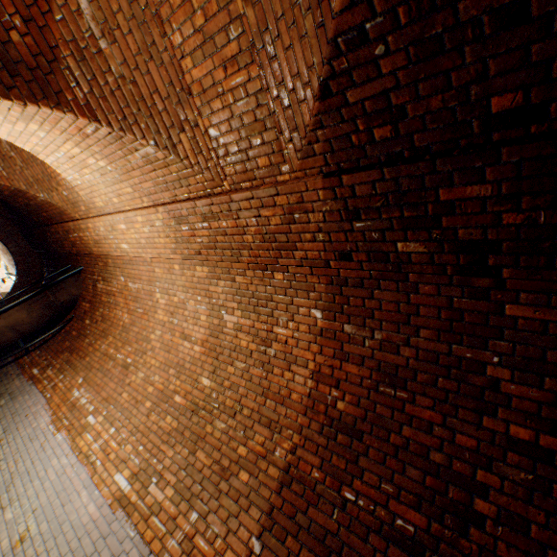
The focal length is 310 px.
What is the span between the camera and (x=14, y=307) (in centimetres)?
759

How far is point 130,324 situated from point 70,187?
284 centimetres

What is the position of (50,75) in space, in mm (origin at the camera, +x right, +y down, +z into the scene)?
(-2164, -1929, 2897)

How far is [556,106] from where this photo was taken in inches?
56.5

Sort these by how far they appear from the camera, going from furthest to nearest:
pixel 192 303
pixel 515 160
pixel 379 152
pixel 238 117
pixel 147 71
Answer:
pixel 192 303, pixel 147 71, pixel 238 117, pixel 379 152, pixel 515 160

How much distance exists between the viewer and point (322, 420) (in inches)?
120

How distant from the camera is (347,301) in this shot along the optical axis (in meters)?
2.91

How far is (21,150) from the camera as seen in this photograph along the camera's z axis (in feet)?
19.7

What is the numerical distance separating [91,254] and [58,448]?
14.2 ft

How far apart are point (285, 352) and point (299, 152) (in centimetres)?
214

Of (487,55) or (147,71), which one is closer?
(487,55)

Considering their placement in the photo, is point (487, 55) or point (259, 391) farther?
point (259, 391)

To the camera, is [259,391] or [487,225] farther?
[259,391]

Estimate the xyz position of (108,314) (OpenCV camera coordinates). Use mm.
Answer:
(-3864, 812, 6973)

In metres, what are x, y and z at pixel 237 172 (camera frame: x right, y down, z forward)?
(-0.39, -1.03, 2.96)

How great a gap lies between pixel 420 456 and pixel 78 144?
479 cm

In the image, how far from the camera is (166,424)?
4.24 metres

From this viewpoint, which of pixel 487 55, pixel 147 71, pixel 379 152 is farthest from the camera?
pixel 147 71

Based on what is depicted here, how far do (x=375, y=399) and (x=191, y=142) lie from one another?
300 cm

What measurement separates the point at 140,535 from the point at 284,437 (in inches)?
70.8

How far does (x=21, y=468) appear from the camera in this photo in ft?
15.3

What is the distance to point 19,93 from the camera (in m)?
2.92

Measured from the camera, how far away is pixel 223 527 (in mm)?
2969
